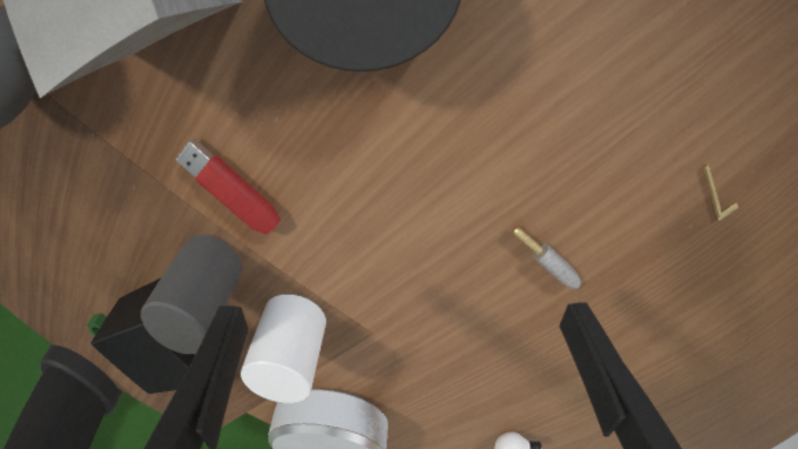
In the left-right direction, the cylinder at (285, 349) is displaced from the claw by 5.1 cm left.
From the fingertips, the distance to the cylinder at (191, 294) comes to 9.4 cm.
For the fingers to line up with the cylinder at (362, 3), the hand should shift 1.2 cm left.
For the fingertips to be even with the box at (139, 346), the arm must advance 3.7 cm.
